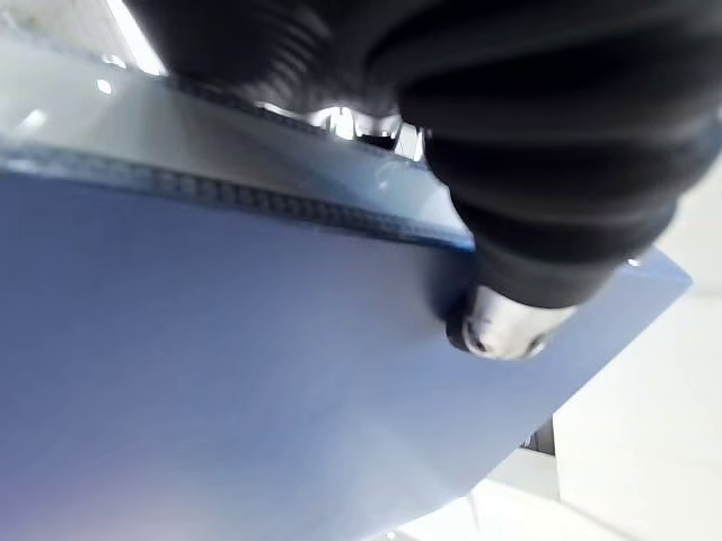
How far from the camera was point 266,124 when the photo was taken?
0.249 feet

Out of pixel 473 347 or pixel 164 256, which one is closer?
pixel 164 256

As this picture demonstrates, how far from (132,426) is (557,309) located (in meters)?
0.09

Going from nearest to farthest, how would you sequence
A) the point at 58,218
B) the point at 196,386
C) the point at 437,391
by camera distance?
1. the point at 58,218
2. the point at 196,386
3. the point at 437,391

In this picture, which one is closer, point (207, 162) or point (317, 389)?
point (207, 162)

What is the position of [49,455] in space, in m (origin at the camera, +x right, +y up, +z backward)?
(-0.060, -0.033, -0.064)

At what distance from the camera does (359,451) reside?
11.0 cm

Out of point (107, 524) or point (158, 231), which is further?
point (107, 524)

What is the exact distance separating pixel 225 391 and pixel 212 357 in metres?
0.01

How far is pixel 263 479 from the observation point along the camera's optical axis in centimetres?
9.9

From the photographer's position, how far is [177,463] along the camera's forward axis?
8.0 cm

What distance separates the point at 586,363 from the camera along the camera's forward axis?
13.8 cm

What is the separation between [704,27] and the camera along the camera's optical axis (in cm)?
3.4

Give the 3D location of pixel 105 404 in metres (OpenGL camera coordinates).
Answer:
(-0.048, -0.022, -0.062)

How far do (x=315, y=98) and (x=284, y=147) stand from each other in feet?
0.04

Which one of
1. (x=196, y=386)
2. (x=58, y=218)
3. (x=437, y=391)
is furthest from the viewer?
(x=437, y=391)

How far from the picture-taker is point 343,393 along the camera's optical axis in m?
0.09

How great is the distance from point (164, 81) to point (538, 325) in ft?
0.30

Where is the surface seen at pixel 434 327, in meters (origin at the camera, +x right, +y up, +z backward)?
(0.016, -0.012, -0.084)

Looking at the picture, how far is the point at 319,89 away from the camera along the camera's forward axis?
6.1cm

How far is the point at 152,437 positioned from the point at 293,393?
0.03 metres

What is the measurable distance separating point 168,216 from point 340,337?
1.57 inches

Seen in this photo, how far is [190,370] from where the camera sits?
64 mm
